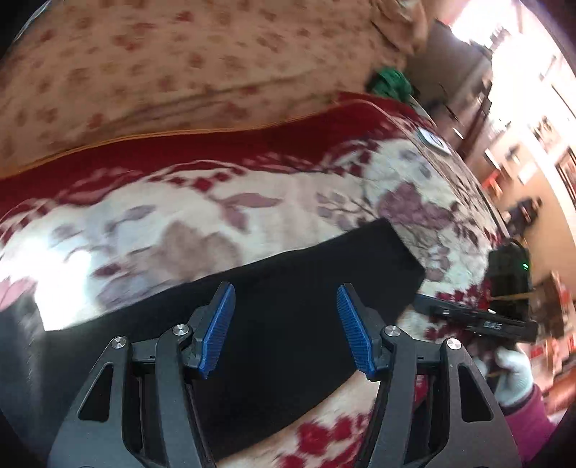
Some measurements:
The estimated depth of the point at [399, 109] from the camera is 442 mm.
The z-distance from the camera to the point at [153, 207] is 188 mm.
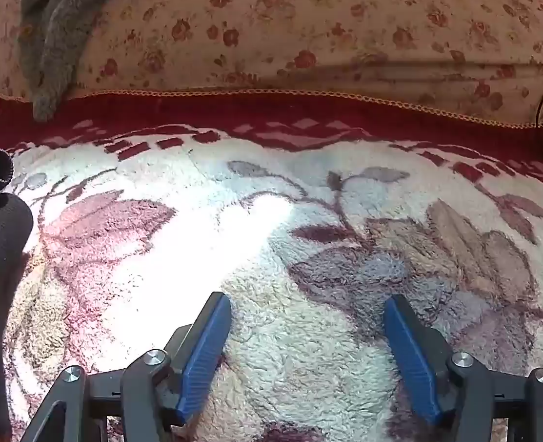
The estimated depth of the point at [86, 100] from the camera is 333 mm.
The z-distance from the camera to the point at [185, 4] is 294 mm.
